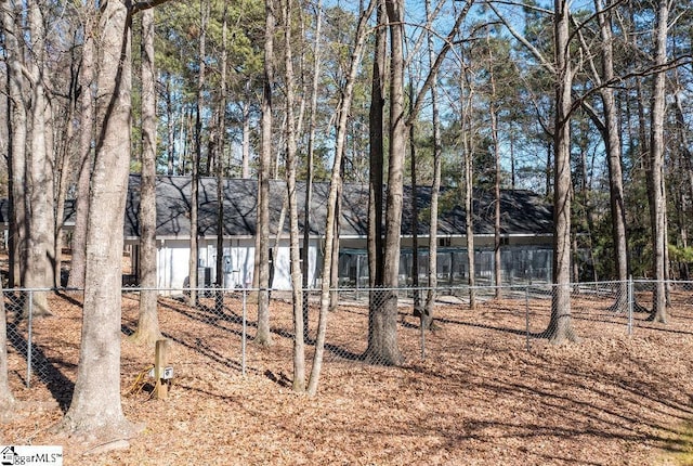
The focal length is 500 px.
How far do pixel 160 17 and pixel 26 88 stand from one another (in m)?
4.57

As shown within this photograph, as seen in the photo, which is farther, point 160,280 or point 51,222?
point 160,280

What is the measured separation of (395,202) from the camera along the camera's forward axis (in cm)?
884

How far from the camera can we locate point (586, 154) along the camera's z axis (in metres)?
30.6

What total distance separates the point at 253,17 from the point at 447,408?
619 inches

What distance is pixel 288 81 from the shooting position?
695 centimetres

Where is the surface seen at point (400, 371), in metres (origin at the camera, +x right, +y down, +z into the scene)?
(0.89, 2.28, 8.34)

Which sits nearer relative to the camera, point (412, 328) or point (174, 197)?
point (412, 328)

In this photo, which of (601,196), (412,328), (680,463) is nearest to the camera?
(680,463)

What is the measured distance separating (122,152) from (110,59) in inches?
37.8

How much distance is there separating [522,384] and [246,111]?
2227cm

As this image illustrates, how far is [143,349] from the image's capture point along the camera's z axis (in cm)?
898

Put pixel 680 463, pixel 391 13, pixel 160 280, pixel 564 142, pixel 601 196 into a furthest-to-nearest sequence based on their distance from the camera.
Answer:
pixel 601 196 > pixel 160 280 > pixel 564 142 > pixel 391 13 > pixel 680 463

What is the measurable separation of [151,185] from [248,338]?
12.3ft

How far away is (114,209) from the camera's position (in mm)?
5164

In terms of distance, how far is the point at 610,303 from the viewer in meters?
17.5

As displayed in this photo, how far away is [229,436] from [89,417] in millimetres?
1396

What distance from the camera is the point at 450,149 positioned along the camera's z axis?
832 inches

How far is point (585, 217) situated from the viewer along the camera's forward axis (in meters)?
24.2

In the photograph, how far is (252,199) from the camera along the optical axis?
2306cm

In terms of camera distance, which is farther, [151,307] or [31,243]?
[31,243]

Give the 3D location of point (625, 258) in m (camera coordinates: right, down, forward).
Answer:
(8.73, 0.80, 15.77)

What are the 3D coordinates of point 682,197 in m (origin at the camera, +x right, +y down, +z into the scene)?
(17.24, -1.80, 25.83)
